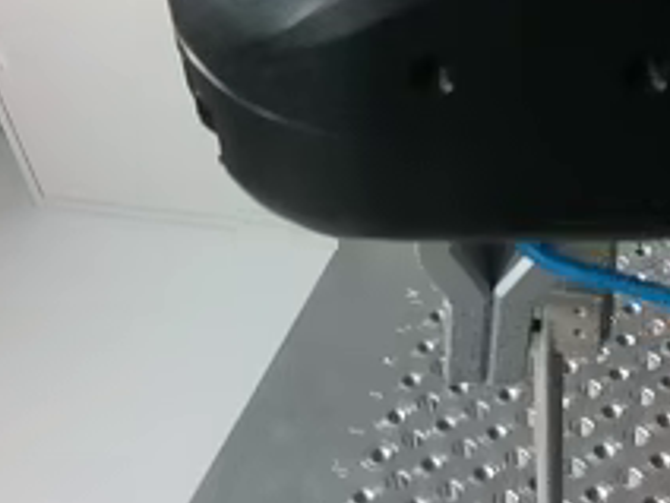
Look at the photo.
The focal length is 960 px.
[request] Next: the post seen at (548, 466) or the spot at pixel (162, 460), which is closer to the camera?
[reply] the post seen at (548, 466)
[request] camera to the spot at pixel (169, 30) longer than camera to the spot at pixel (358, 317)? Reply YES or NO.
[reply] YES
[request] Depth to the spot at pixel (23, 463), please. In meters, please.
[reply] 1.3 m
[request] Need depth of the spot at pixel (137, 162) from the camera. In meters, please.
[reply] 1.7 m
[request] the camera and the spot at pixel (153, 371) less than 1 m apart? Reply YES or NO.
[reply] NO
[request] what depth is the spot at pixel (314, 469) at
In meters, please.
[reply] 0.4 m
